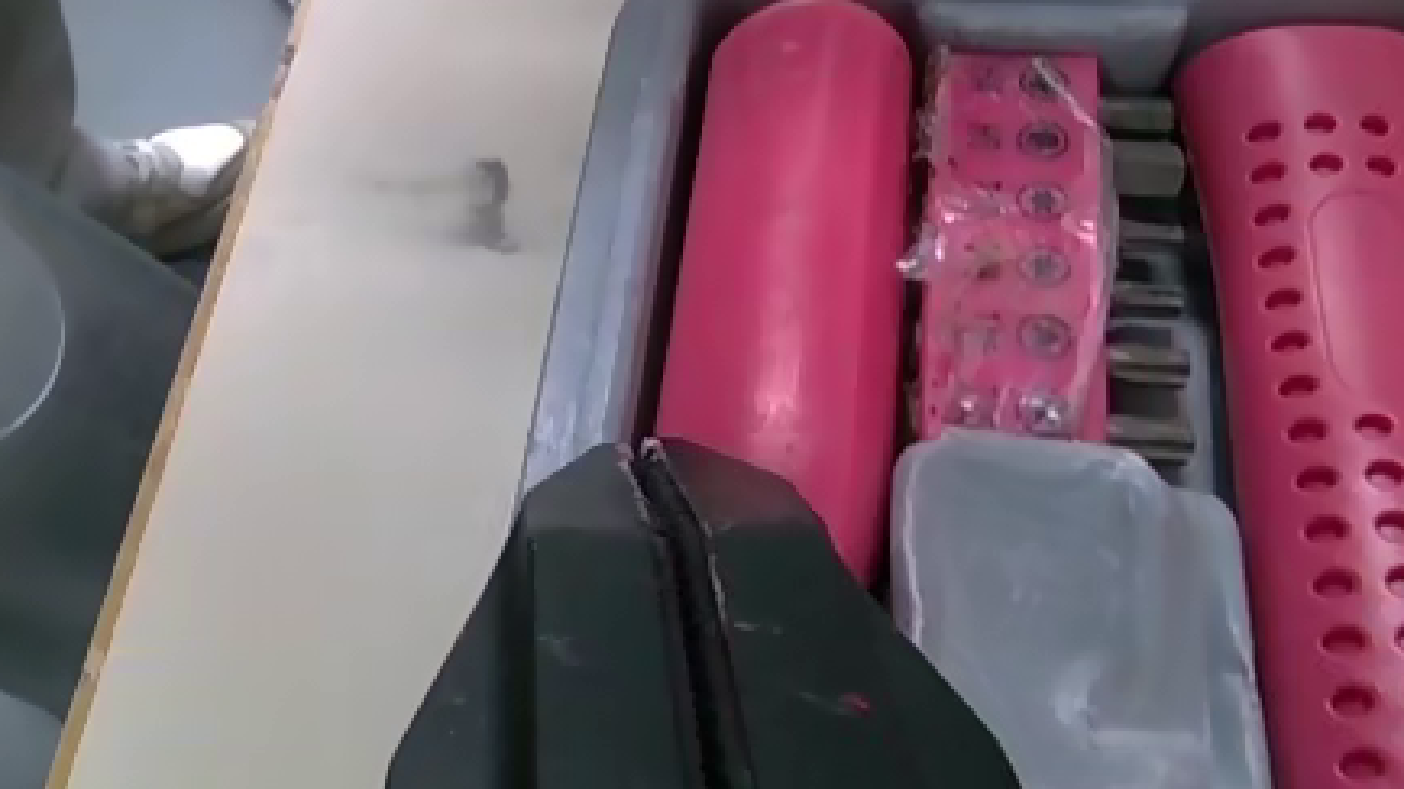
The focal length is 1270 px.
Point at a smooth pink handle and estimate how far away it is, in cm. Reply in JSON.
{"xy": [781, 363], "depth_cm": 11.0}
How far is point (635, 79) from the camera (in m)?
0.130
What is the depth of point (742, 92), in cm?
12.7
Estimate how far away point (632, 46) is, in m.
0.132
